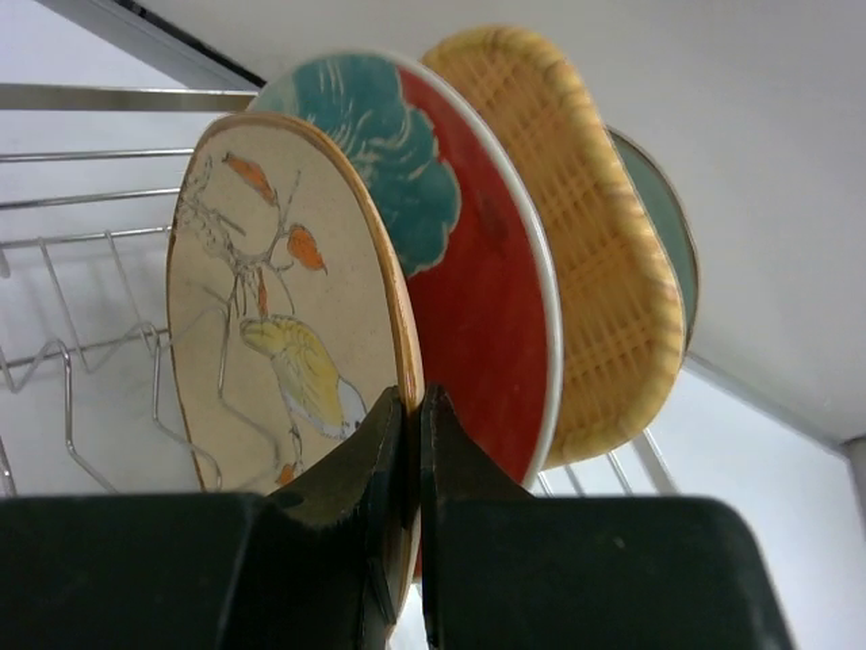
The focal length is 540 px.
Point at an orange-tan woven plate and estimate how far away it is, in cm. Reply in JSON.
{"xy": [596, 271], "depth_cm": 21.2}
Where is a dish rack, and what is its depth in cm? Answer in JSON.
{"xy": [81, 237], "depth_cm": 30.1}
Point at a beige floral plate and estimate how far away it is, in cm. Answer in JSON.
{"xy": [271, 313], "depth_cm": 20.8}
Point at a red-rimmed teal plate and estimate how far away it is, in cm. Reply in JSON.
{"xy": [460, 271], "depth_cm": 18.2}
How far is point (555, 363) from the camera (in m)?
0.160
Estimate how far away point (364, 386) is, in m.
0.168
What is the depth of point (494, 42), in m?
0.225
